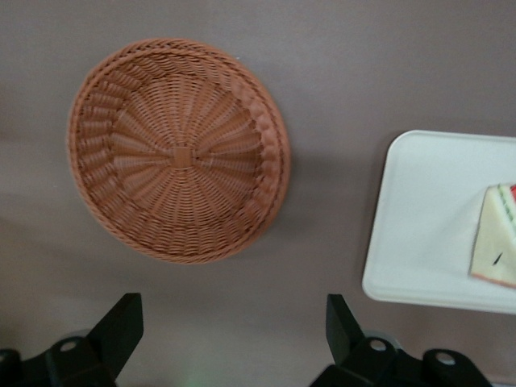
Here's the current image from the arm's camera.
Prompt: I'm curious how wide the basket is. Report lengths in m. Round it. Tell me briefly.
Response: Best guess: 0.29 m.

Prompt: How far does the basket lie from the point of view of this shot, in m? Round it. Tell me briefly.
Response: Looks like 0.44 m.

